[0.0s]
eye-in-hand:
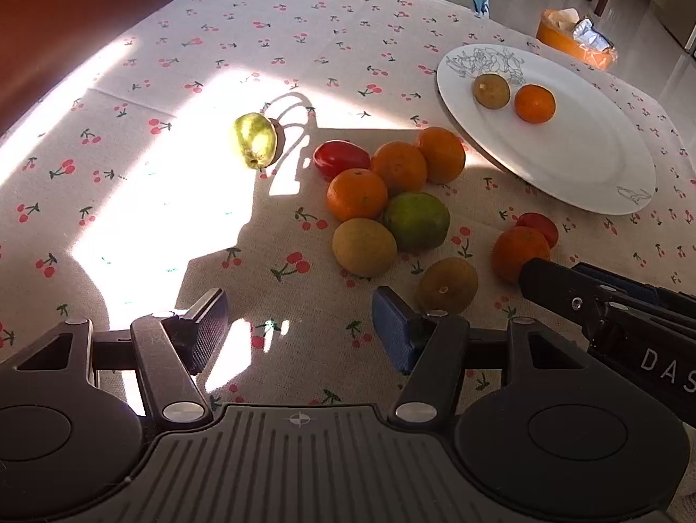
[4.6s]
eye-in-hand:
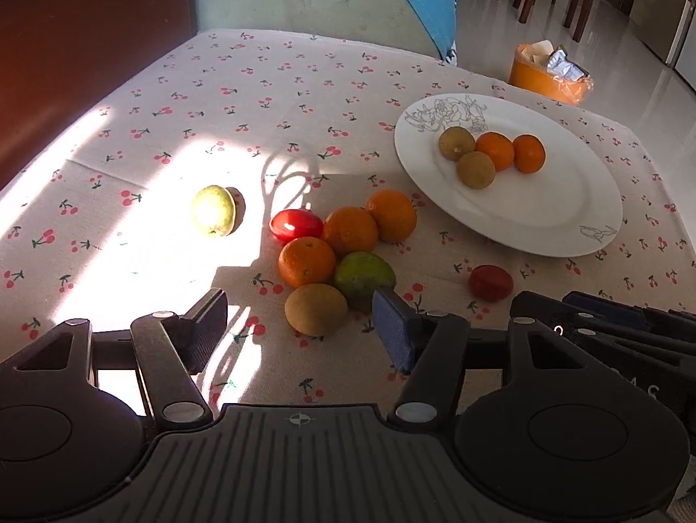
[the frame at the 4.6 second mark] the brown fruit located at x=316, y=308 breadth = 3.2 cm
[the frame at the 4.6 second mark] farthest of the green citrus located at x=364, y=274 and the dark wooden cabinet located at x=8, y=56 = The dark wooden cabinet
